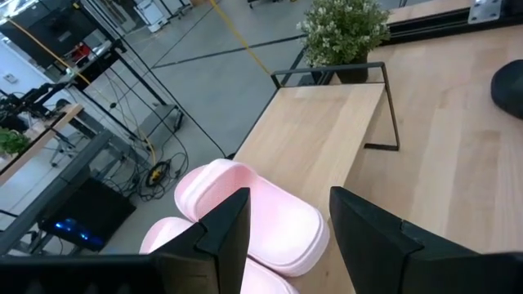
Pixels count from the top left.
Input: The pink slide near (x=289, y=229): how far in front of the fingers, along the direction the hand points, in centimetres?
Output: 13.1
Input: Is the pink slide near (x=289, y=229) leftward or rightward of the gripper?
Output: right
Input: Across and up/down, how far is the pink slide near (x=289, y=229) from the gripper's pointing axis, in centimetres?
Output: right 1.6, down 11.4
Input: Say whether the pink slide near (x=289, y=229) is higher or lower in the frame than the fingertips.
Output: lower
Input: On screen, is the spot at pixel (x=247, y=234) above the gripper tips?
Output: no
